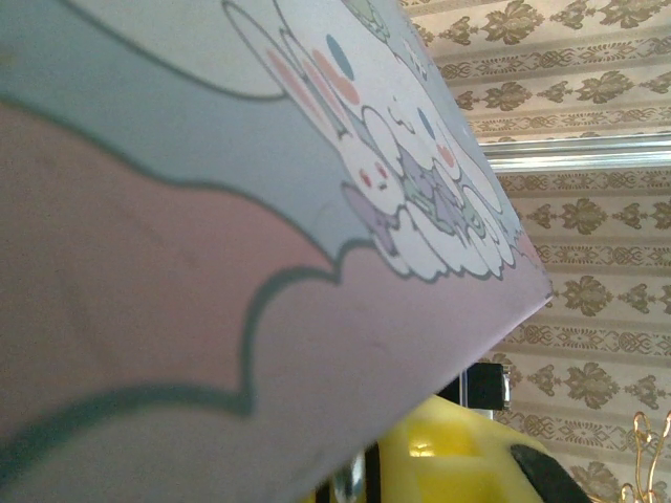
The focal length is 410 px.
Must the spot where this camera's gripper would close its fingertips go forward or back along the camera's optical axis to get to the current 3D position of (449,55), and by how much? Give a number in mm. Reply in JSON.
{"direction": "forward", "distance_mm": 490}

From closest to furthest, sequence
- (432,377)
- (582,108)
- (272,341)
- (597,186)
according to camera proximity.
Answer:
(272,341) → (432,377) → (582,108) → (597,186)

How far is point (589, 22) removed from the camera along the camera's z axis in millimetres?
506

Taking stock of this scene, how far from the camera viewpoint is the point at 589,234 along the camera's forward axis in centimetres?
68.9

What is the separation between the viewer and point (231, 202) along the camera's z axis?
0.053 meters

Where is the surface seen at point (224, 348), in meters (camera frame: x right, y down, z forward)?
(-0.013, 0.011, 0.045)

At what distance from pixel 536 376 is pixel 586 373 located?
72 millimetres

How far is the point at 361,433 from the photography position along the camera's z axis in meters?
0.056

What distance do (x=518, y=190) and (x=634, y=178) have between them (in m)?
0.187

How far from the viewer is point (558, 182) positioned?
2.413 feet

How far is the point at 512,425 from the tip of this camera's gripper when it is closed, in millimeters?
643

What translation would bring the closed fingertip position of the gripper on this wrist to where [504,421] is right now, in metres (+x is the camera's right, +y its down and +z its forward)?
(0.258, 0.231, 0.541)

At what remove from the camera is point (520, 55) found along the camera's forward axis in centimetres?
56.7

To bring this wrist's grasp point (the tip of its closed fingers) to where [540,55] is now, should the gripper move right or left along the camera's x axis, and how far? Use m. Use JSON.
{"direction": "right", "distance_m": 0.278}

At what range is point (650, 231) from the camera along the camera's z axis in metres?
0.662

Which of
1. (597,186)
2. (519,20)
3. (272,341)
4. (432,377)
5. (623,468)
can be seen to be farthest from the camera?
(597,186)

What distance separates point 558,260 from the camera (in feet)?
2.269

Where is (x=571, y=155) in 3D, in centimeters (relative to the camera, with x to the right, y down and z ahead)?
(41.7, -17.3, 72.5)

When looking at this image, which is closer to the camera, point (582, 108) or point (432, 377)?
point (432, 377)

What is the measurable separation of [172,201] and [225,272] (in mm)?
10

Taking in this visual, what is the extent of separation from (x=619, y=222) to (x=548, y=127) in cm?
20.0

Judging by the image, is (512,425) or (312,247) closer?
(312,247)

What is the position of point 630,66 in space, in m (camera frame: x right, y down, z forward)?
(0.403, -0.257, 0.559)

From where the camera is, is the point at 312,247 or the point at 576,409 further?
the point at 576,409

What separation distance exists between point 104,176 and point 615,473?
2.454 ft

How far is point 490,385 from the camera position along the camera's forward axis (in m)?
0.200

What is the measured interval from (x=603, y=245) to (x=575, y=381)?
231mm
